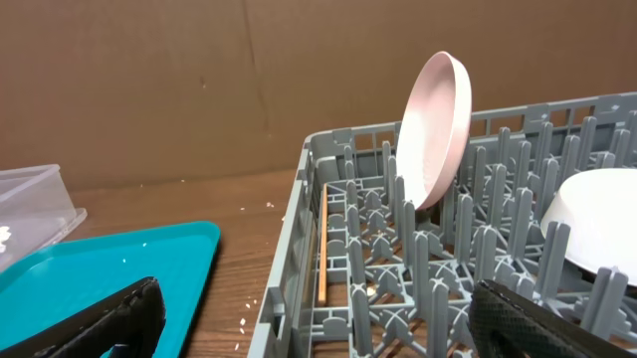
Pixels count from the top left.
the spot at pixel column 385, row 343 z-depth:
0.259 meters
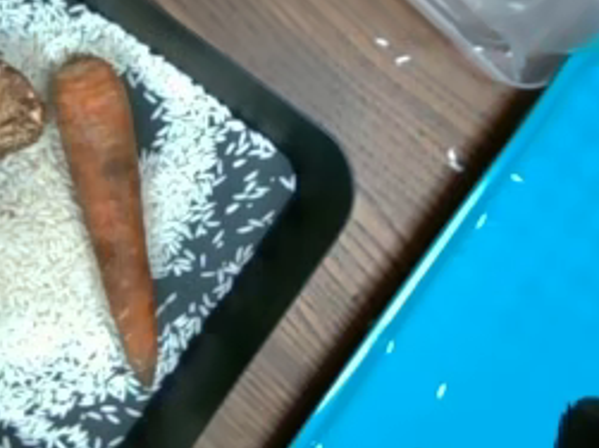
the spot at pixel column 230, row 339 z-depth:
0.304 meters
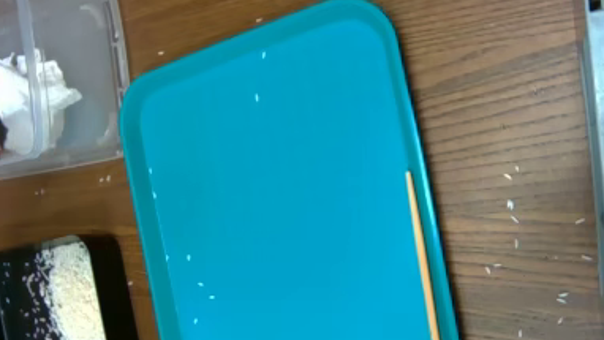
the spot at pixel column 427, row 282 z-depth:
0.382 meters
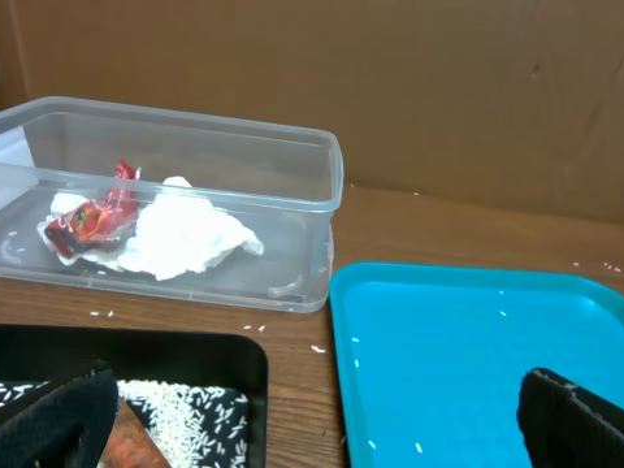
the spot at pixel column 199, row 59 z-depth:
0.552 meters
